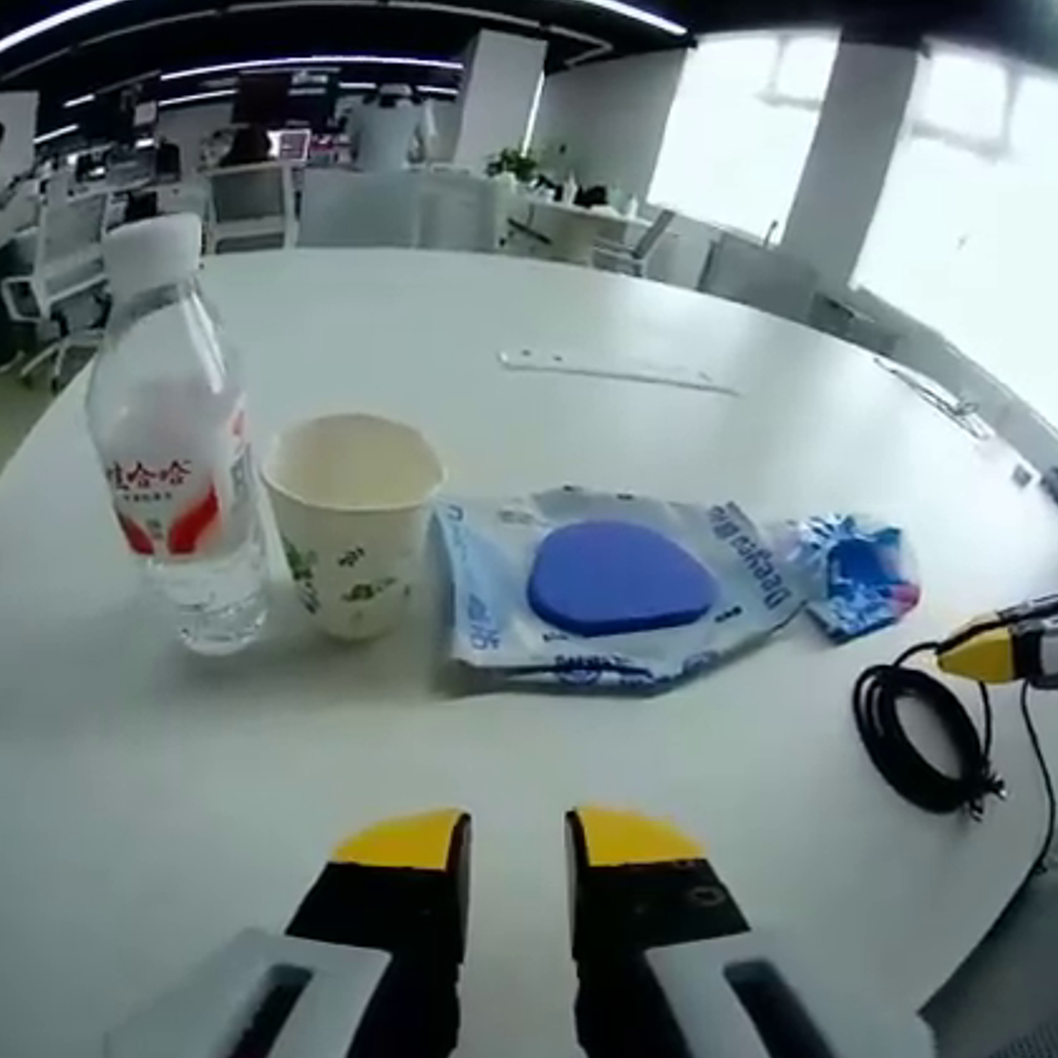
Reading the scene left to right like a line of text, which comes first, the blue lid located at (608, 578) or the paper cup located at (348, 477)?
The paper cup

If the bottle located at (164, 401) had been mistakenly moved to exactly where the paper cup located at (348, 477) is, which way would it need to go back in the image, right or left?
Left

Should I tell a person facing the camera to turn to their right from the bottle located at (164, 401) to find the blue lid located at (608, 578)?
No

